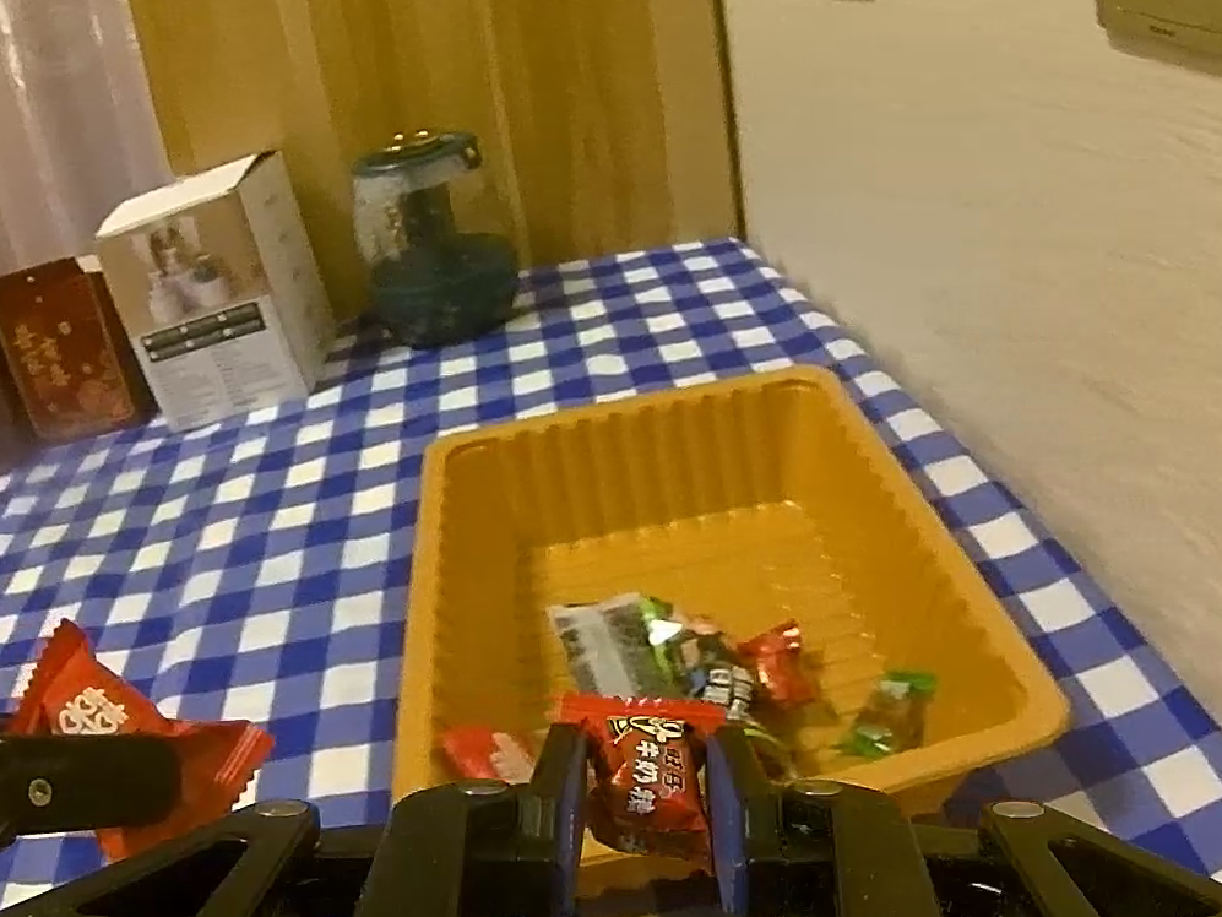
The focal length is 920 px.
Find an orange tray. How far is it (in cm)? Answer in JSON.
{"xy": [753, 502], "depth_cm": 48.9}
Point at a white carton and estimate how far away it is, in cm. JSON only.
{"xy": [207, 264], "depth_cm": 62.0}
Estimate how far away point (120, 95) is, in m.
1.333
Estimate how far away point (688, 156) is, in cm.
80.0
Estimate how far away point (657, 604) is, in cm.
39.2
